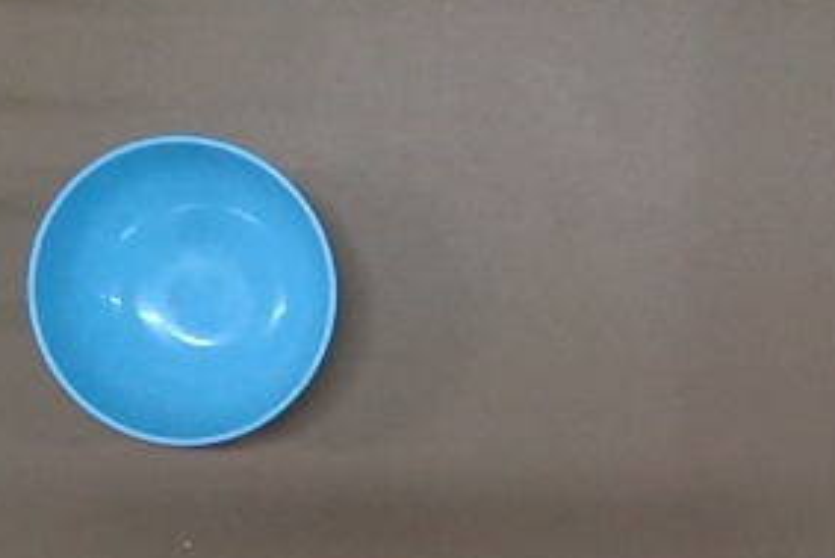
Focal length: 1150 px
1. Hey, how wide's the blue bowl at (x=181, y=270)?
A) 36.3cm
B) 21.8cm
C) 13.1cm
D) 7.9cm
C
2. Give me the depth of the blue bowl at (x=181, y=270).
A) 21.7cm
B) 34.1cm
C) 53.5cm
C
